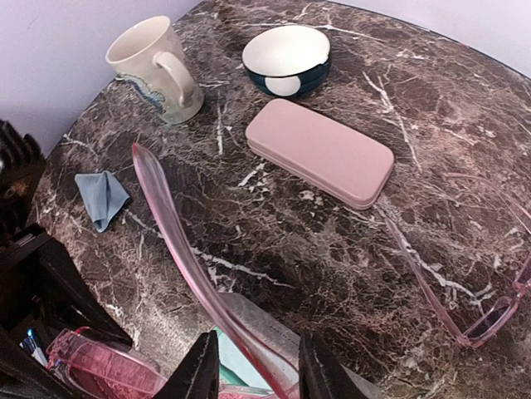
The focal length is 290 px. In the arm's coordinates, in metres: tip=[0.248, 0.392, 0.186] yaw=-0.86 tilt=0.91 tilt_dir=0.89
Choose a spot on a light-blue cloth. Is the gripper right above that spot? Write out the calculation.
Light-blue cloth: at (104, 195)
Where the gripper would land: (302, 332)
Offset right in the picture ~ -0.267 m
Offset up in the picture ~ 0.172 m
Picture right, in the arm's axes = (cos(yaw), sin(yaw)) = (cos(-0.86), sin(-0.86)) = (0.652, -0.758)
Picture up, in the arm's axes = (-sin(yaw), cos(yaw)) = (0.758, 0.652)
Move = offset right * picture right + offset up * picture up = -0.267 * (0.652, -0.758) + 0.172 * (0.758, 0.652) = (-0.044, 0.315) m
New position = tip + move = (0.248, 0.392) + (-0.044, 0.315) = (0.204, 0.707) m
Distance to move = sqrt((-0.044)**2 + 0.315**2) = 0.318 m
Lined up (within 0.02 m)? 0.318 >= 0.02, so no
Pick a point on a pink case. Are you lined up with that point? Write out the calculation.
Pink case: at (349, 165)
Where the gripper would land: (302, 332)
Offset right in the picture ~ 0.060 m
Offset up in the picture ~ 0.154 m
Picture right, in the arm's axes = (cos(yaw), sin(yaw)) = (cos(-0.86), sin(-0.86)) = (0.652, -0.758)
Picture up, in the arm's axes = (-sin(yaw), cos(yaw)) = (0.758, 0.652)
Move = offset right * picture right + offset up * picture up = 0.060 * (0.652, -0.758) + 0.154 * (0.758, 0.652) = (0.156, 0.055) m
New position = tip + move = (0.248, 0.392) + (0.156, 0.055) = (0.404, 0.447) m
Distance to move = sqrt(0.156**2 + 0.055**2) = 0.165 m
Lined up (within 0.02 m)? 0.165 >= 0.02, so no
